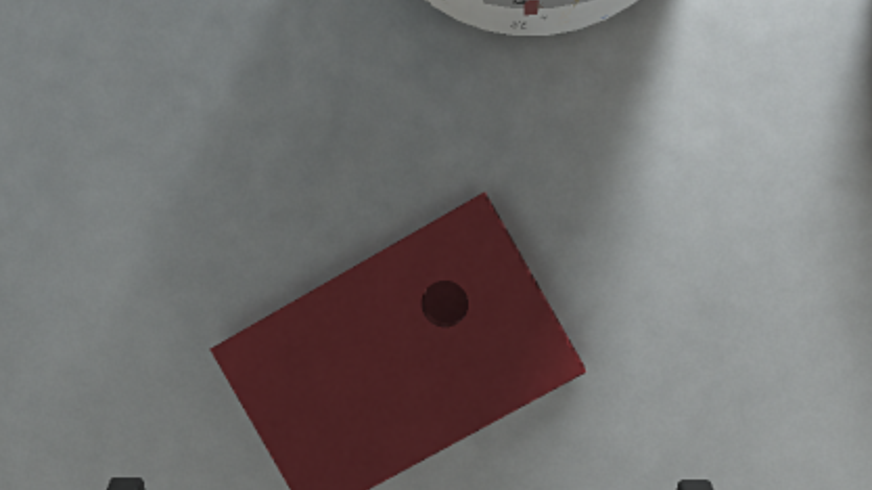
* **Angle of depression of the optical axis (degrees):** 84
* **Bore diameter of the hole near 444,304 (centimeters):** 1
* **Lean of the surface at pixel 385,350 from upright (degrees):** 90
